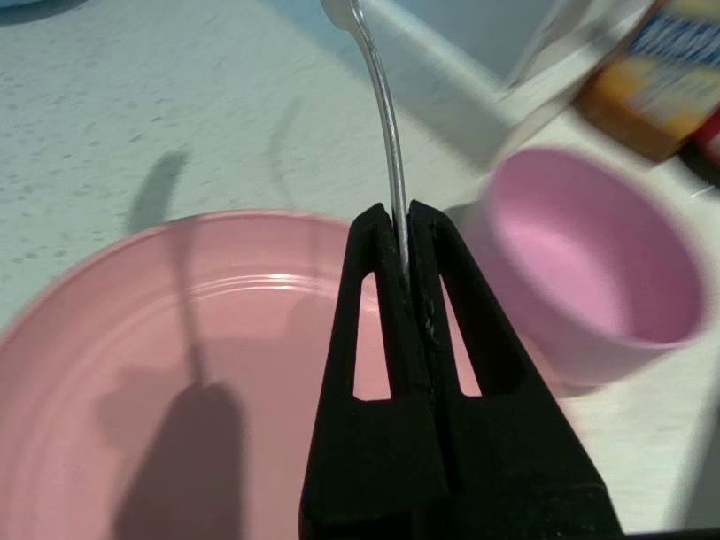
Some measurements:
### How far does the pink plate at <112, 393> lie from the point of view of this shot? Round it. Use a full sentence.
From the look of it, the pink plate at <112, 393> is 19 cm from the camera.

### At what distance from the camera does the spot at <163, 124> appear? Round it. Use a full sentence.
Looking through the camera, the spot at <163, 124> is about 28 cm away.

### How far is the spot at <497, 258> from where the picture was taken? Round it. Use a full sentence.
The spot at <497, 258> lies at roughly 22 cm from the camera.

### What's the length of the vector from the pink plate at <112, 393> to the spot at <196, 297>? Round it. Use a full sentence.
The straight-line distance between the pink plate at <112, 393> and the spot at <196, 297> is 5 cm.

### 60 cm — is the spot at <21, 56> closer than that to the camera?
Yes

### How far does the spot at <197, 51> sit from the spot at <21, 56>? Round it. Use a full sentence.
The spot at <21, 56> and the spot at <197, 51> sit about 9 cm from each other.

